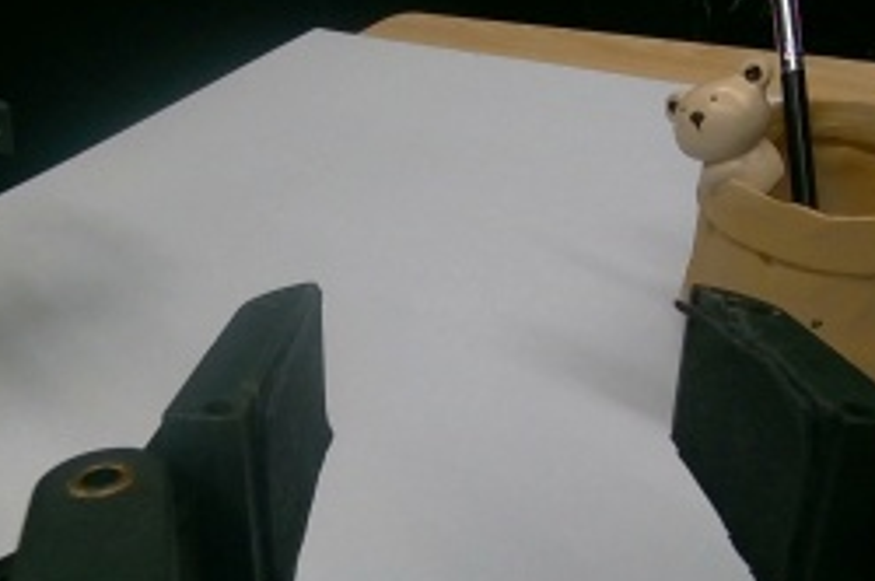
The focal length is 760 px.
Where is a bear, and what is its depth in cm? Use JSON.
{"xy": [722, 110], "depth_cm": 21.9}
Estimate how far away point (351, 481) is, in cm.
27.4
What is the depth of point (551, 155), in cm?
42.4
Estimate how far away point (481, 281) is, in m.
0.349
